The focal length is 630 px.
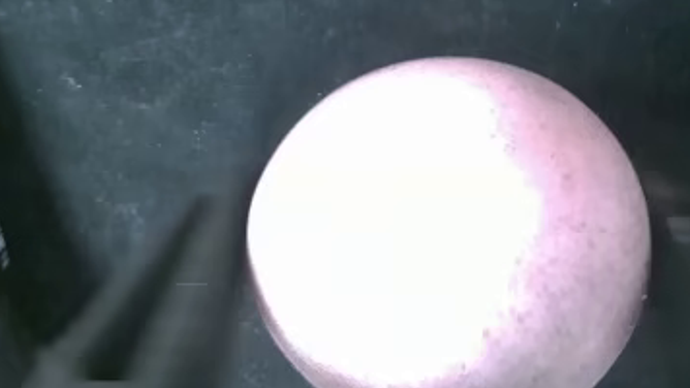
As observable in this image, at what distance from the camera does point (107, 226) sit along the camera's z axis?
0.137m

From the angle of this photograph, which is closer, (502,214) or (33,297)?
(502,214)

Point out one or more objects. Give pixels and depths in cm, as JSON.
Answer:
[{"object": "round fruit", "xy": [448, 245], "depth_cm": 8.1}]

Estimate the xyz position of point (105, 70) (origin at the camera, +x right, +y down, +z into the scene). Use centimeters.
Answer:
(-4.4, -2.3, 12.1)

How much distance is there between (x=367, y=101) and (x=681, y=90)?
6.1 centimetres

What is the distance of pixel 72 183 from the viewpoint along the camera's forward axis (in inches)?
5.23

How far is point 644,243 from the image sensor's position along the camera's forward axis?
92 mm

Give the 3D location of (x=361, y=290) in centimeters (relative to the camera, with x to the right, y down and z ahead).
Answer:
(0.2, 1.3, 8.4)

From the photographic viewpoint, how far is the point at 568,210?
3.23 inches

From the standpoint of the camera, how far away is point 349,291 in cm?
8.5

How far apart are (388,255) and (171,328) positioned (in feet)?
0.105

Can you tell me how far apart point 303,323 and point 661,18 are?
0.080m

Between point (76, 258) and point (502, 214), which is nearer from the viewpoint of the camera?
point (502, 214)

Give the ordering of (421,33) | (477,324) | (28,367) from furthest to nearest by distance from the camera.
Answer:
1. (28,367)
2. (421,33)
3. (477,324)

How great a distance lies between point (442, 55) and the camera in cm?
11.2

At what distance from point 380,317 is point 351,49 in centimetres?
5.2

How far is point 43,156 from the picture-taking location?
131 millimetres

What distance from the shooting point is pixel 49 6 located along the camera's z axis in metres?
0.116
